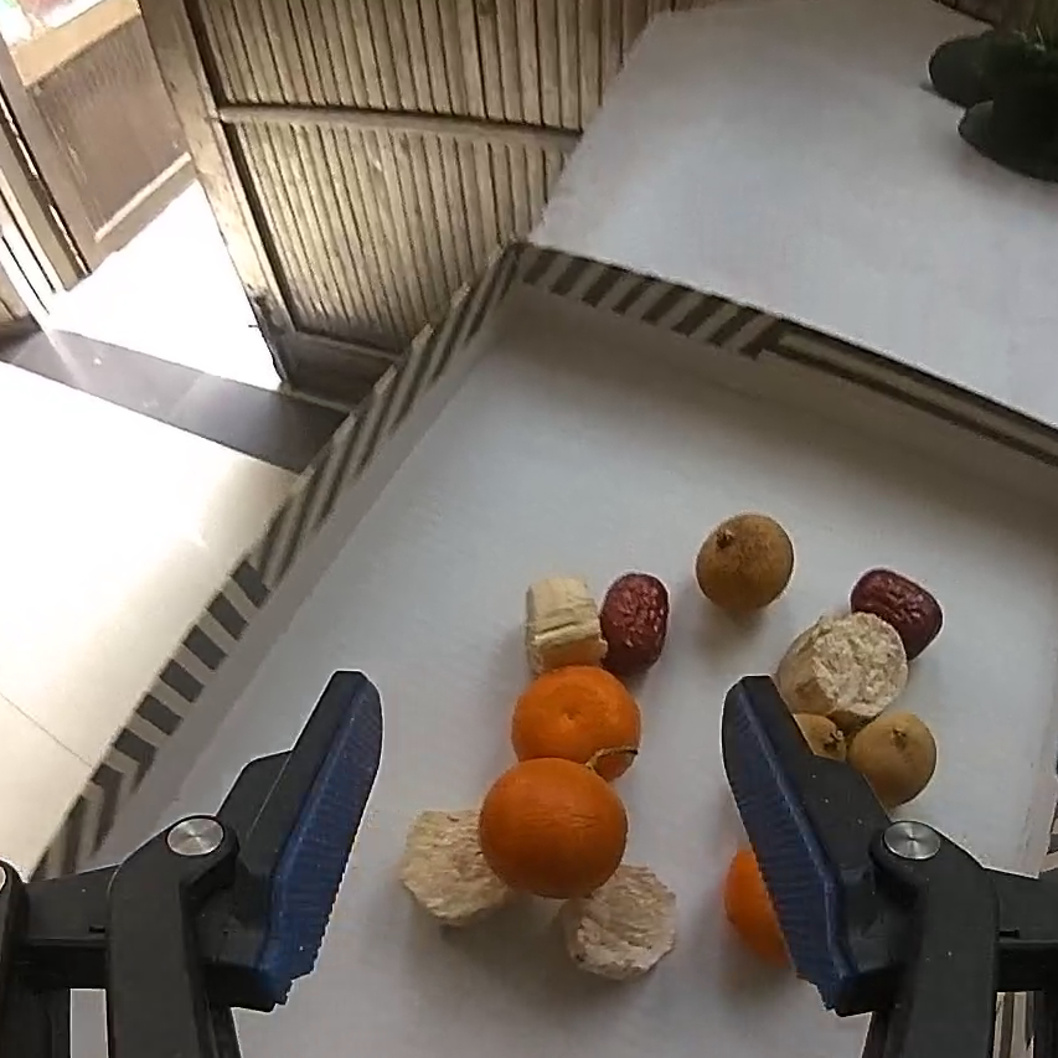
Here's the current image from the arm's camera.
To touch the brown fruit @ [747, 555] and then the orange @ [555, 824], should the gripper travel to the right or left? Left.
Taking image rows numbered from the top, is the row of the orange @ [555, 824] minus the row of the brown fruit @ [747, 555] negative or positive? Positive.
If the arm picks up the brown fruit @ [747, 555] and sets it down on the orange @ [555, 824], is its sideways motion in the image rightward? No.
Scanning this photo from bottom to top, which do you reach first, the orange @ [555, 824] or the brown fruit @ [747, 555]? The orange.
